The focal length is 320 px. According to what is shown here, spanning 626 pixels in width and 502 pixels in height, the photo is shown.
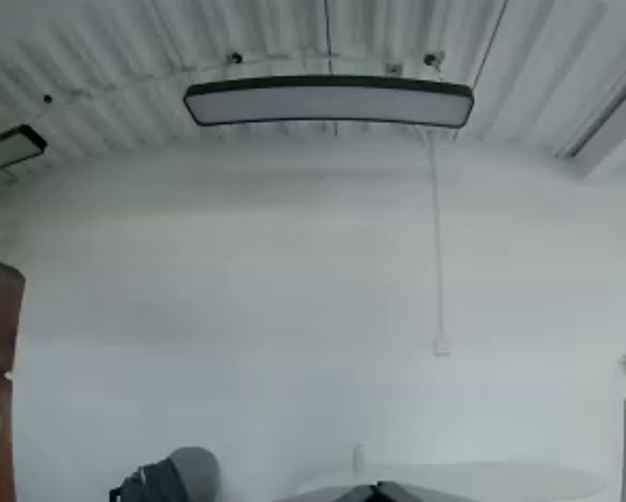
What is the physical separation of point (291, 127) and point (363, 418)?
1741mm

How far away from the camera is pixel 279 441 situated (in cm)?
135.5

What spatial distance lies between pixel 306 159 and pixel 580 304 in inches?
73.58

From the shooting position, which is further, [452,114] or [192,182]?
[192,182]

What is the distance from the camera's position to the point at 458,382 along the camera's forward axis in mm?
1355

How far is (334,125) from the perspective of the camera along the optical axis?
6.501 ft

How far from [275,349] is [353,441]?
59.7 centimetres

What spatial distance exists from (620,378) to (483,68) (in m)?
1.898

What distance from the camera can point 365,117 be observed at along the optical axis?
4.556 ft

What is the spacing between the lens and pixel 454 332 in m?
1.463

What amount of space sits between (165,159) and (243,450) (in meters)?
1.860

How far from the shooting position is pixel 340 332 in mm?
1537

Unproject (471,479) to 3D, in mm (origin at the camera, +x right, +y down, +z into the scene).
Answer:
(626, 926, 968)

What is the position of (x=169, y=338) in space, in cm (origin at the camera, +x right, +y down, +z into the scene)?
(-77.9, 43.6, 163.9)

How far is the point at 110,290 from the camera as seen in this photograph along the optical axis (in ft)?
5.934

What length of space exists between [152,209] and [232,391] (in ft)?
4.012

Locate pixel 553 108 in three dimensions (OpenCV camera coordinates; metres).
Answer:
(1.290, -0.886, 1.475)

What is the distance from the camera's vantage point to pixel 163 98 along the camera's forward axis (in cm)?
183.3

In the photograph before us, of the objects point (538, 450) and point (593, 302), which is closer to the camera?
point (538, 450)

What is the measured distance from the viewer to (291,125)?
2.015 m

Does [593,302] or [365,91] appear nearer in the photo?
[365,91]
